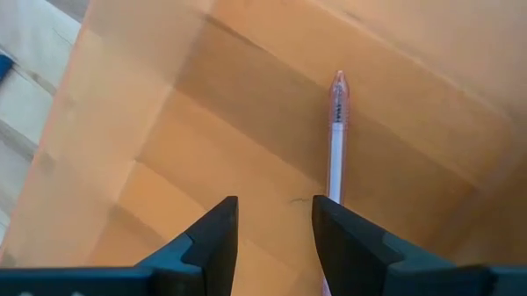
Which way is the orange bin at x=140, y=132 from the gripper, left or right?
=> For alignment with the orange bin at x=140, y=132, the direction of travel is left.
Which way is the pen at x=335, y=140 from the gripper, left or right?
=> For alignment with the pen at x=335, y=140, the direction of travel is right.
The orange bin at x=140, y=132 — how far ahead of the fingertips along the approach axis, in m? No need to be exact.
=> The forward offset of the orange bin at x=140, y=132 from the gripper's fingertips along the gripper's pointing direction is 0.08 metres.
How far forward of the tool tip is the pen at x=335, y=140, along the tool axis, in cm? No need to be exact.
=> Along where the gripper points, the separation between its tips and the pen at x=335, y=140 is 5 centimetres.
